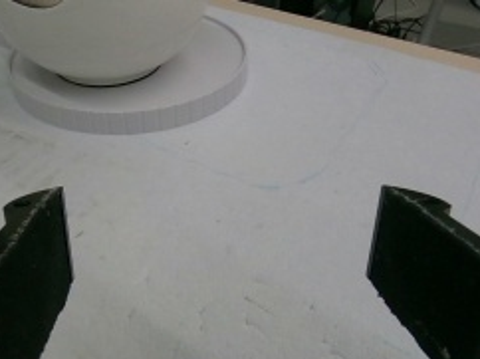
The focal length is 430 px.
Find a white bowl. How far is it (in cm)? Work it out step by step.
Position in the image: (100, 42)
Endpoints: (8, 42), (187, 42)
Size in the image = 187 - 8 = 179 px
True size ≈ 10.3 cm
Depth = focal length · true size / size in the image = 430 · 10.3 / 179 = 24.7 cm
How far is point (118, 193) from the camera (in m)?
0.220
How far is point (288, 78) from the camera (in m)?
0.305
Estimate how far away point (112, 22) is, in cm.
21.9
